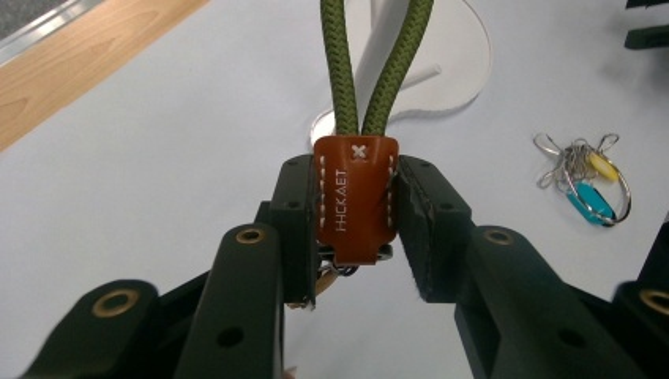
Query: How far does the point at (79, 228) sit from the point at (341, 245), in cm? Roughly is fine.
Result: 26
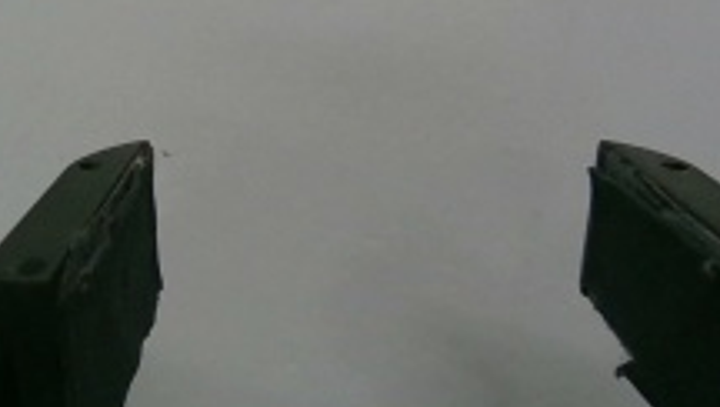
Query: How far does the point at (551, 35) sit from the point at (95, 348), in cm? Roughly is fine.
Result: 13
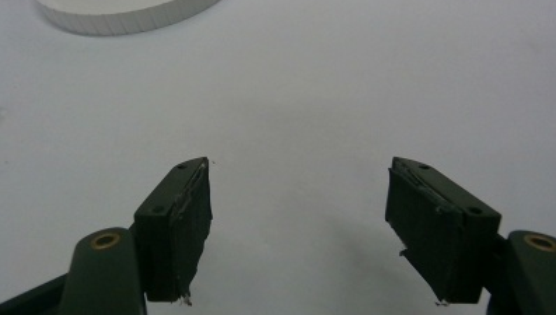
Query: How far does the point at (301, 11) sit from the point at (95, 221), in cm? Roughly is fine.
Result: 18
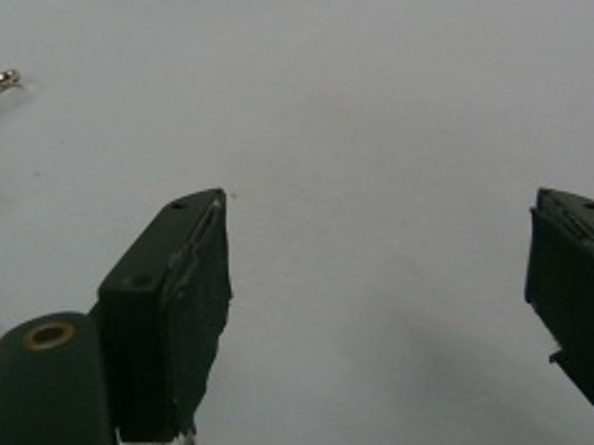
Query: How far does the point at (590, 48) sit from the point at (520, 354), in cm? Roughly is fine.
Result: 12
